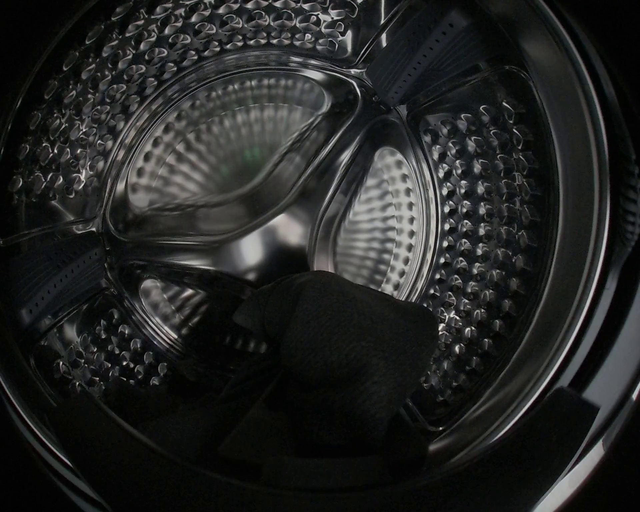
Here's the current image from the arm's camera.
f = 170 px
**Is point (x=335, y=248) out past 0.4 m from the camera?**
no

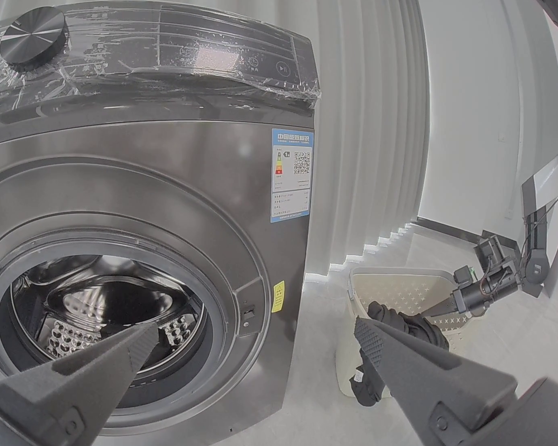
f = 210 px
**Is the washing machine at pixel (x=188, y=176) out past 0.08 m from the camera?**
yes

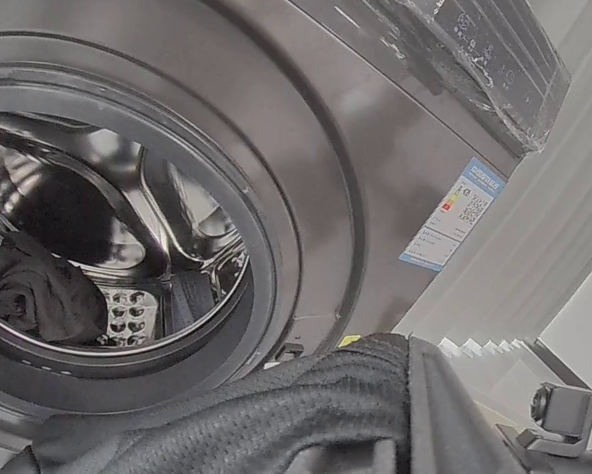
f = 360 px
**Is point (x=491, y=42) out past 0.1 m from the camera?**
yes

